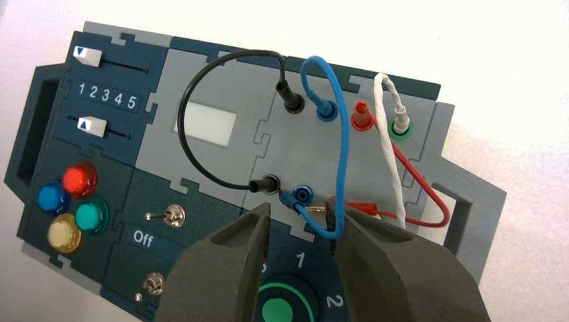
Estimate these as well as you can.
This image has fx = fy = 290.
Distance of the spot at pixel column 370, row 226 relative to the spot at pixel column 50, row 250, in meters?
about 0.28 meters
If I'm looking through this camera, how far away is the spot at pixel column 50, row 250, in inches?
about 10 inches
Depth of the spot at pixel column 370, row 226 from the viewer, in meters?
about 0.10 meters
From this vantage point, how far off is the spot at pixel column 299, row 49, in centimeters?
about 22 centimeters
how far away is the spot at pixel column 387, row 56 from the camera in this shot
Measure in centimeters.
about 21 centimeters
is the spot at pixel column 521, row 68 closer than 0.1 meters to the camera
no
